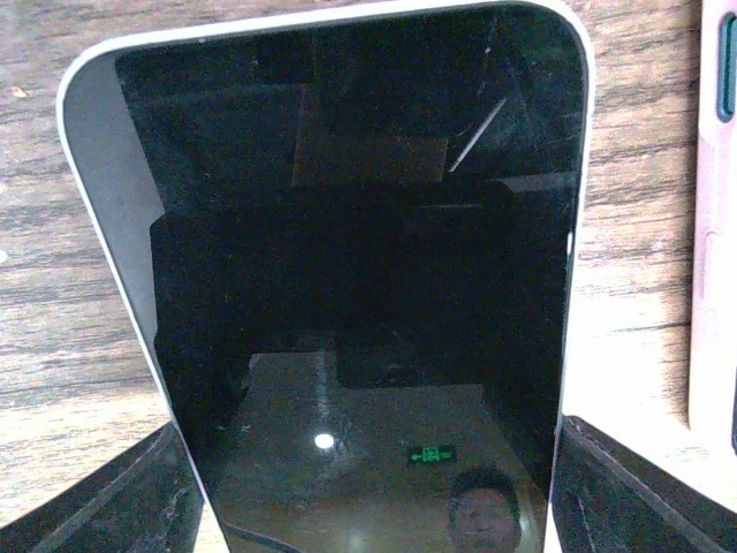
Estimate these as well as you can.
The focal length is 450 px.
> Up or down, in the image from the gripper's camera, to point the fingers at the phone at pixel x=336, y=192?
Up.
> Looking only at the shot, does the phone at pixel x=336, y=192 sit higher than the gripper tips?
Yes.
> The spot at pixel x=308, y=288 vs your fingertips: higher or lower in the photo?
Higher.
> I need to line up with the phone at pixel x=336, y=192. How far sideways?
0.6 cm left.
